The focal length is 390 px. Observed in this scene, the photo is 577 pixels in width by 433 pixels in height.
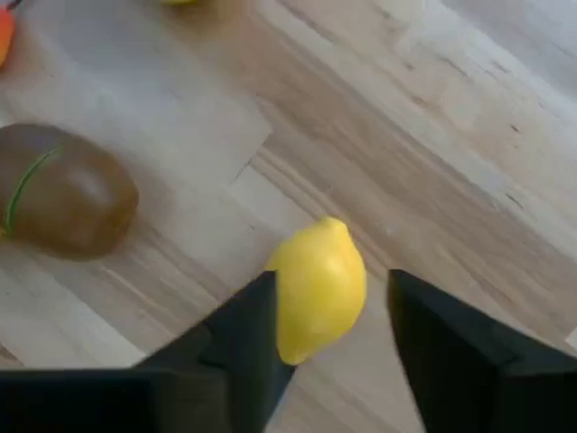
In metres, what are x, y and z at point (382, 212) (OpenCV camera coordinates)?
(0.045, -0.002, 0.184)

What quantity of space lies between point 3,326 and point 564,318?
27.5 centimetres

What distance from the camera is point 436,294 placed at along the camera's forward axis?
0.282 feet

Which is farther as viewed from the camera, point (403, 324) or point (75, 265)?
point (75, 265)

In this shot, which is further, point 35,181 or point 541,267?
point 541,267

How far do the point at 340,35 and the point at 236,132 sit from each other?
6.8 centimetres

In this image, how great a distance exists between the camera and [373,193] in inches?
7.24

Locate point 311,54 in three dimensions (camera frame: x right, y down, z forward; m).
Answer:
(0.011, -0.077, 0.186)

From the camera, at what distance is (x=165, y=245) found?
0.194 m

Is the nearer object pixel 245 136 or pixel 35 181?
pixel 35 181

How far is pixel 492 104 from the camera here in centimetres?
17.8

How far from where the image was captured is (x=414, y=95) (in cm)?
18.2

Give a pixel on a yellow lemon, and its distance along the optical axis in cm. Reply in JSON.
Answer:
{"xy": [319, 289], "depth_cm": 14.9}

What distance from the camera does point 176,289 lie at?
0.635 feet

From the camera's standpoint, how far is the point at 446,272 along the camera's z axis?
0.593 ft

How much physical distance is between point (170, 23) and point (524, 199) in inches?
7.46

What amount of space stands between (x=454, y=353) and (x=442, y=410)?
14mm

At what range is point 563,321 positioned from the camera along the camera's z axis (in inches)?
6.91

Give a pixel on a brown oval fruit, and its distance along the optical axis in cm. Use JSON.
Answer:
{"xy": [52, 190], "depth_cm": 15.3}
